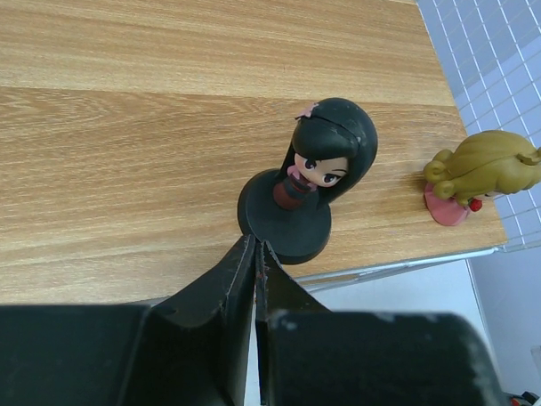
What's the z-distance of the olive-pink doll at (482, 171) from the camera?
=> 161 mm.
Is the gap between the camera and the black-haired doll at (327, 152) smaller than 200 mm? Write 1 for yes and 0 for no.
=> 1
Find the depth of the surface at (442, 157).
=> 186 mm.
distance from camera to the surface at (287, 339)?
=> 31 mm.
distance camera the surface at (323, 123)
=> 118 mm.
